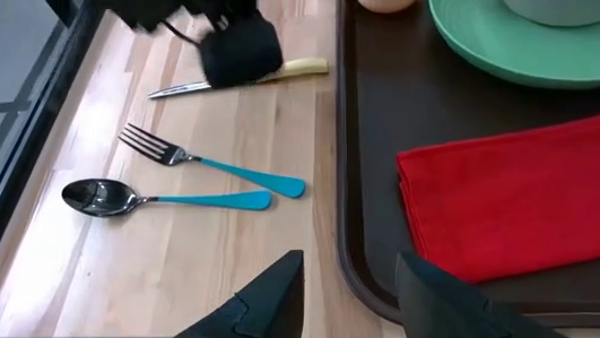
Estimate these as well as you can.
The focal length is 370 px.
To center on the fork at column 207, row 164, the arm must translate left.
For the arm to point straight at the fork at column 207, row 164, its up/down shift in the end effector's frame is 29 millimetres down.
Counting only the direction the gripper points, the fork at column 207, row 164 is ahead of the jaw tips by 262 millimetres.
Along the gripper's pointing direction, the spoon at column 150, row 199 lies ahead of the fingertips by 238 millimetres.
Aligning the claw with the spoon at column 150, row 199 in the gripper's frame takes 177 millimetres to the left and 58 millimetres down.
